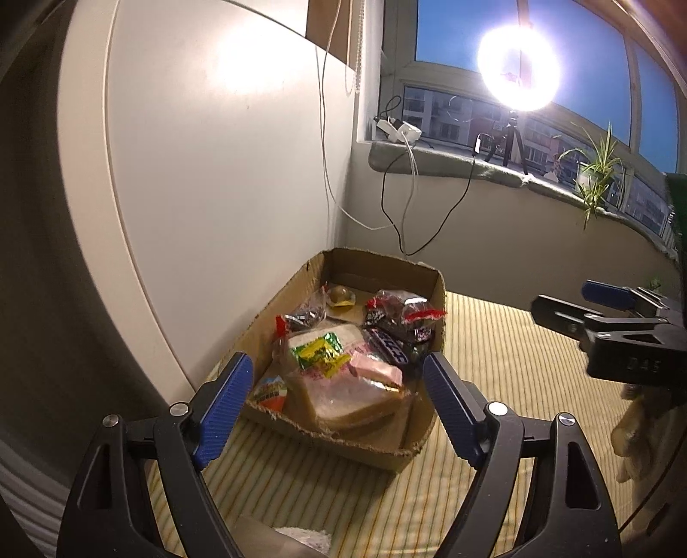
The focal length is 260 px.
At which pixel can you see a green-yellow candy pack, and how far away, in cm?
(320, 354), 22.1 cm

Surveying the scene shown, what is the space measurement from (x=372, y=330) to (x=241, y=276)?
17.3 centimetres

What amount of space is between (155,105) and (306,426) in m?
0.276

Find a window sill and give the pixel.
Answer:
[493, 169]

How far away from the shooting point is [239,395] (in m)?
0.095

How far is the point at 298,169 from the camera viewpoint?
39.2cm

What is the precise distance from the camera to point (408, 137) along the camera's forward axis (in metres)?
0.629

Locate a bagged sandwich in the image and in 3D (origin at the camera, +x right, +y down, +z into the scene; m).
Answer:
(357,399), at (0.015, 0.093, 0.199)

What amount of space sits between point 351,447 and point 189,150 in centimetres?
26.1

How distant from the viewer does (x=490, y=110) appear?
98.6 cm

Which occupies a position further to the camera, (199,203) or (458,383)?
(199,203)

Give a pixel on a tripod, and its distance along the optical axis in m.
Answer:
(509,141), 0.594 m

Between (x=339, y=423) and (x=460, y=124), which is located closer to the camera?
(x=339, y=423)

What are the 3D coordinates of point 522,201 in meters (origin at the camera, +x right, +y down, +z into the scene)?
(0.491, -0.222, 0.554)

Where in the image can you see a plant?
[599, 172]

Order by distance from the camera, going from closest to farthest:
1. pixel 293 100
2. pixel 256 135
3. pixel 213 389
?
pixel 213 389 < pixel 256 135 < pixel 293 100

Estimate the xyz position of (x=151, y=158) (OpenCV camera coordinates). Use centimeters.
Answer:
(-13.9, -9.4, 14.3)

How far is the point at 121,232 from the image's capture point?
13.5cm

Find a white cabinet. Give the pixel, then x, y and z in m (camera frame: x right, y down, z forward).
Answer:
(206, 172), at (-0.123, -0.106, 0.209)

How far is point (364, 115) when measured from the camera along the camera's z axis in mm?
638

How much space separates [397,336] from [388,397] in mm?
94

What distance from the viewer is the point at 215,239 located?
0.823ft

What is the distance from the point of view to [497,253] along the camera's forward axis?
0.650m
